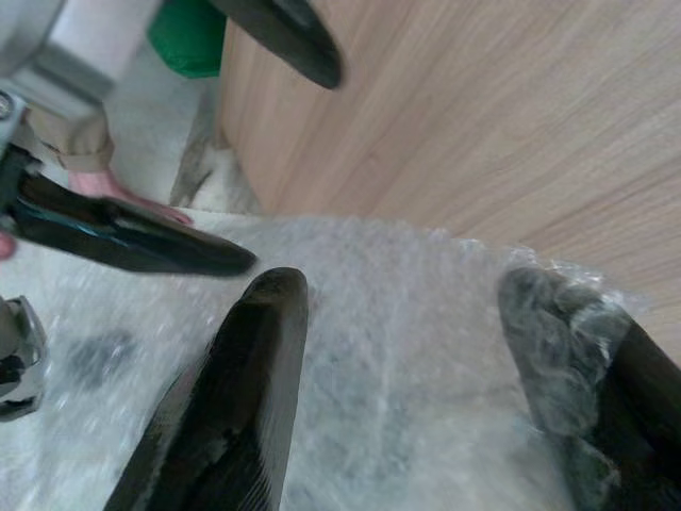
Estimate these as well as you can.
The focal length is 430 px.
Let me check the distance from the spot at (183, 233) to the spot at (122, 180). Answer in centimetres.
about 70.9cm

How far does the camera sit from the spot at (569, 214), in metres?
about 0.250m

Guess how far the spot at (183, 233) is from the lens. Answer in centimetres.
about 14.1cm

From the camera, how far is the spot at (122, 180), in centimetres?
about 75.8cm

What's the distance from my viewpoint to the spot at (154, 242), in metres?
about 0.134m

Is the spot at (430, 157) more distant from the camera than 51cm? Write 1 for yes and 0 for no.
0

